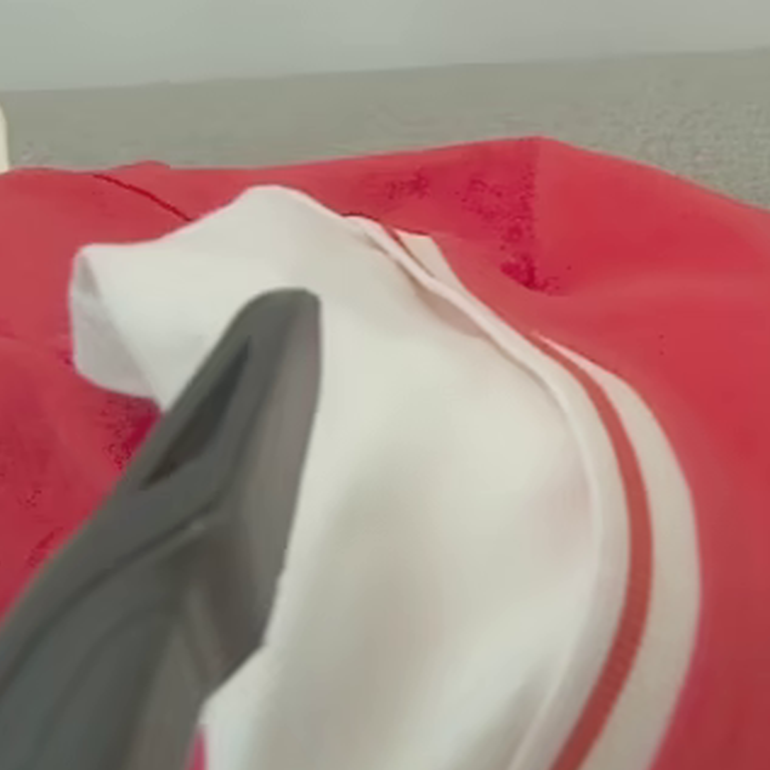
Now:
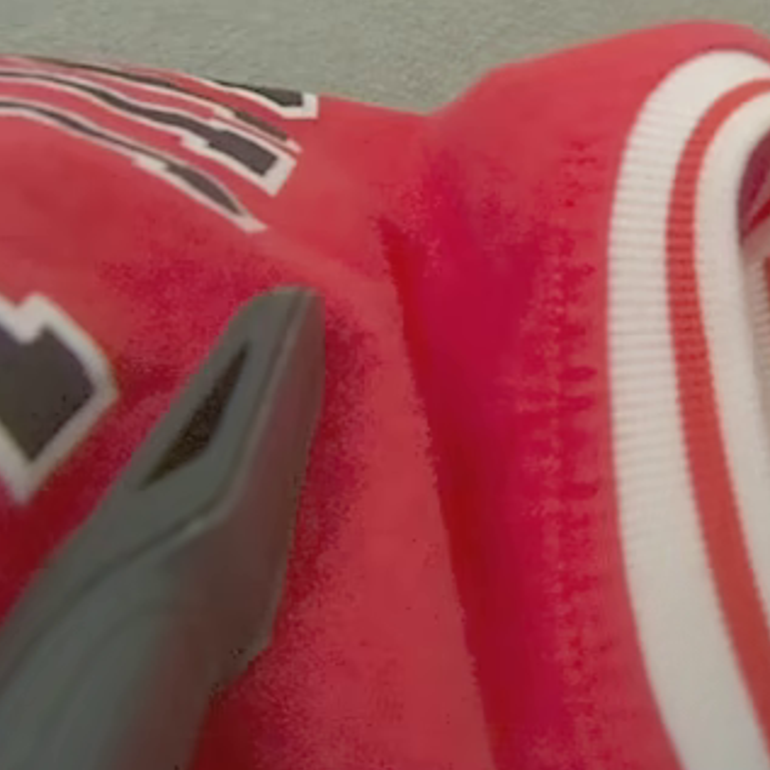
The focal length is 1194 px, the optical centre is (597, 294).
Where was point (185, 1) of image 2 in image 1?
[250, 106]
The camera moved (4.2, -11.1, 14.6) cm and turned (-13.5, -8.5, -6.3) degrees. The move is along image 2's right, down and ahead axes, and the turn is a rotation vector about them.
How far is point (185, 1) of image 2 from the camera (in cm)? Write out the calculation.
Same point in image 1: (250, 106)
Lens distortion: small
With the camera's turn undone = (250, 106) rotated by (13.5, 8.5, 6.3) degrees = (458, -218)
Parallax in x = 458 - 185 = 273 px
Pixels from centre = 458 - 597 = -139 px
Depth = (focal length · move right - pixels from centre · move ahead) / parallax = (1194 · 4.2 - (-139) · 14.6) / 273 = (5014.8 - (-2029.4)) / 273 = 7044.2 / 273 = 25.8 cm
